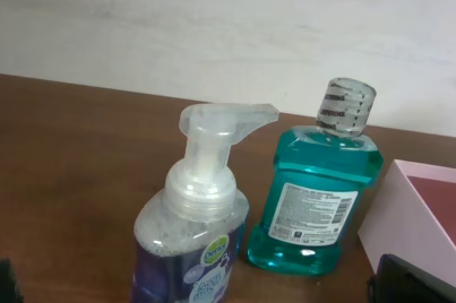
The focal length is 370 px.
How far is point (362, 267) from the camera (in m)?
0.345
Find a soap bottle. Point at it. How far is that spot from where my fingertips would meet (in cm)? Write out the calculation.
Where the fingertips would meet: pixel (195, 277), depth ≈ 9.5 cm
Soap bottle: pixel (191, 218), depth ≈ 20.5 cm
Ahead = object depth − fingertip depth = 20.5 − 9.5 = 11.0 cm
Right of the fingertips ≈ -0.3 cm
Down from the fingertips ≈ 0.6 cm
Total distance = √(ahead² + right² + down²) = √(11.0² + (-0.3)² + 0.6²) = 11.0 cm
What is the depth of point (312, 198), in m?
0.274
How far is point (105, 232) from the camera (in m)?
0.339
